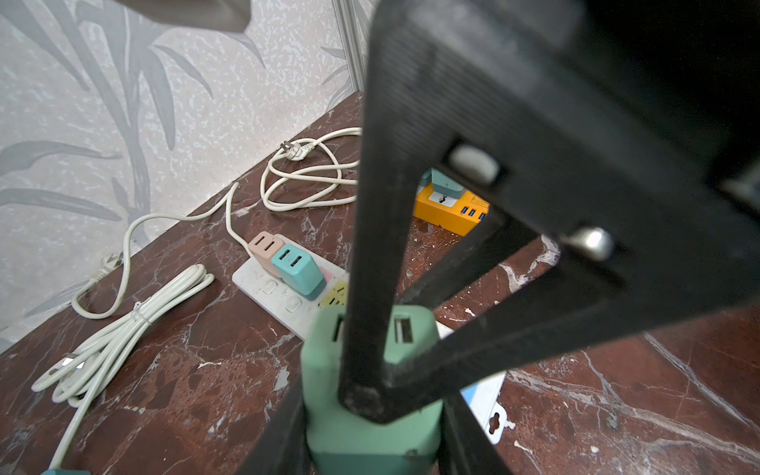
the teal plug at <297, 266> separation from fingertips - 17.8 cm.
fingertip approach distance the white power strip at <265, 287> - 18.6 cm.
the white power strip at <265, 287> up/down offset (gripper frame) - 9.7 cm down.
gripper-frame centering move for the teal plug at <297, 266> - 7.5 cm left; 4.9 cm down.
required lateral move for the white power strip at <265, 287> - Left.
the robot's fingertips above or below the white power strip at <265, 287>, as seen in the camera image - Below.
